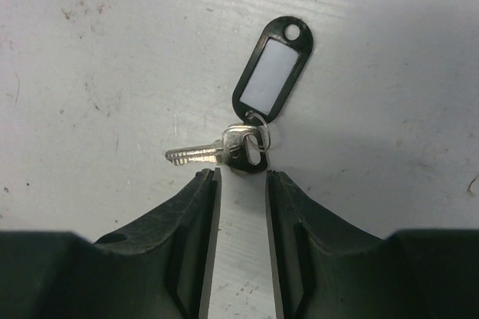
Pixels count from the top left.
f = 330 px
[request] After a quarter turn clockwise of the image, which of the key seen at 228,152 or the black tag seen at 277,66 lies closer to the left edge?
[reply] The key.
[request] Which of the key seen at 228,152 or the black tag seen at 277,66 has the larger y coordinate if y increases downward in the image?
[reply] The key.
